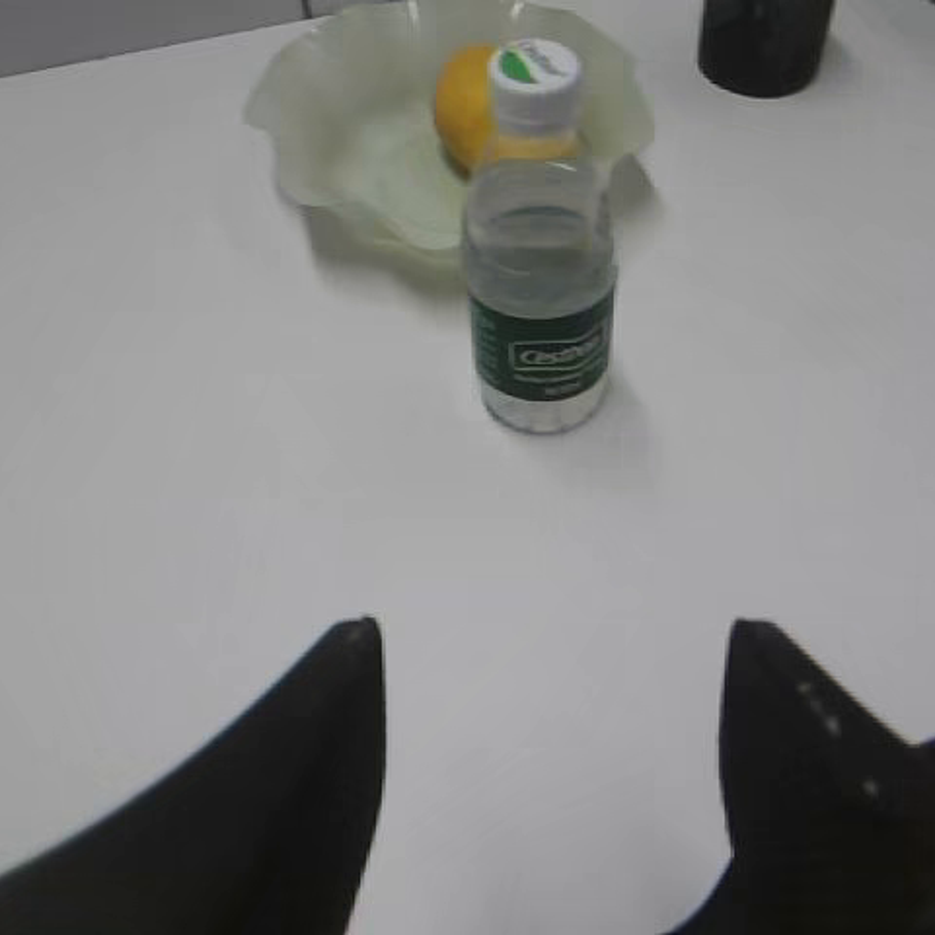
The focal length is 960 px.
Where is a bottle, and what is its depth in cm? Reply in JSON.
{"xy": [536, 244], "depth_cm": 35.1}
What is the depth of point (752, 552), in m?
0.398
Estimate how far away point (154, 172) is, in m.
0.550
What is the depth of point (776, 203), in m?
0.533
